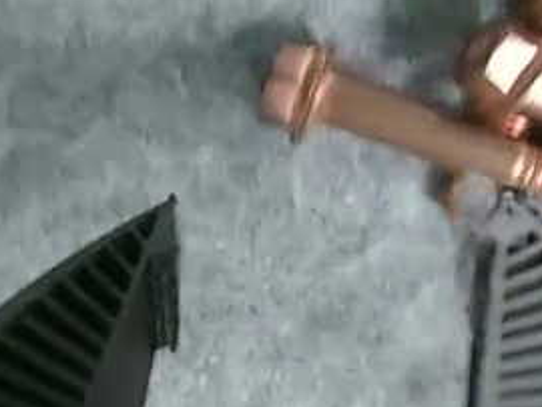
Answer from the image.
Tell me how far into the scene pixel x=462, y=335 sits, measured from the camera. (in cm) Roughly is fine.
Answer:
17 cm
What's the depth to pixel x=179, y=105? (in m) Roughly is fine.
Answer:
0.17 m
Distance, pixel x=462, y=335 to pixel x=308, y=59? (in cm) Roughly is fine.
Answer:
6 cm
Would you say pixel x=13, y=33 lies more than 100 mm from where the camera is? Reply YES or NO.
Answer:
YES
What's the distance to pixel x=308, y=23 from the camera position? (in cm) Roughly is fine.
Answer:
17 cm
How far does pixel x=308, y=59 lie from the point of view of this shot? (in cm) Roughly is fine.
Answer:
16 cm
